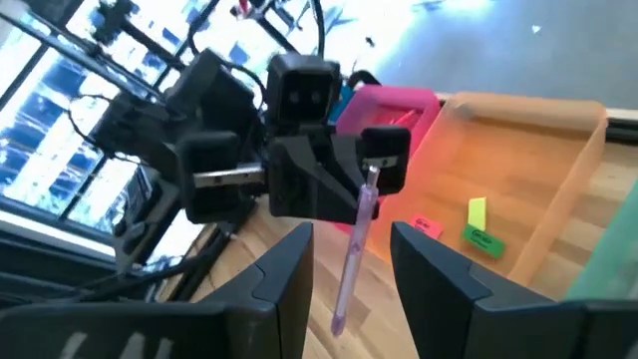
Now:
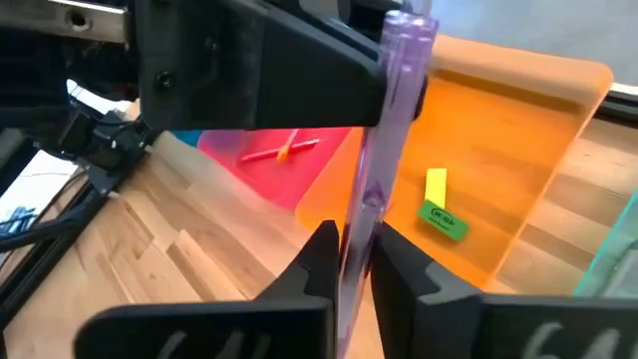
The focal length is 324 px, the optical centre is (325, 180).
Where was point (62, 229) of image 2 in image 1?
[200, 263]
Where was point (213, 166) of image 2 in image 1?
hidden
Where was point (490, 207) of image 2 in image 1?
[523, 227]
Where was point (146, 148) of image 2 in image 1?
[255, 199]
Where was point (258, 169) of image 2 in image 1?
hidden
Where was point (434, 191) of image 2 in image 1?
[475, 217]
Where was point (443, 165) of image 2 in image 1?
[482, 194]
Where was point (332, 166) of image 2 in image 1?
[388, 202]
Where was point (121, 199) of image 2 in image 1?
[239, 240]
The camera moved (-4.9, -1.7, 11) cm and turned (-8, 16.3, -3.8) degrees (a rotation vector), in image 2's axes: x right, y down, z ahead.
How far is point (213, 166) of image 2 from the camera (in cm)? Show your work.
Same point in image 1: hidden, so can't triangulate
Depth by eye: about 52.0 cm
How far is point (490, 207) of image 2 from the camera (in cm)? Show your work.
Same point in image 1: (523, 227)
Lens distortion: small
Without the rotation = (523, 227) rotated by (8, -16.3, 3.8) degrees = (410, 187)
Parallax in x = 410 - 490 = -80 px
Pixels from centre = 410 - 325 = 85 px
Depth = (focal length * move right - pixels from centre * move ahead) / parallax = (324 * (-4.9) - 85 * 11) / (-80) = (-1587.6 - 935) / (-80) = -2522.6 / (-80) = 31.5 cm
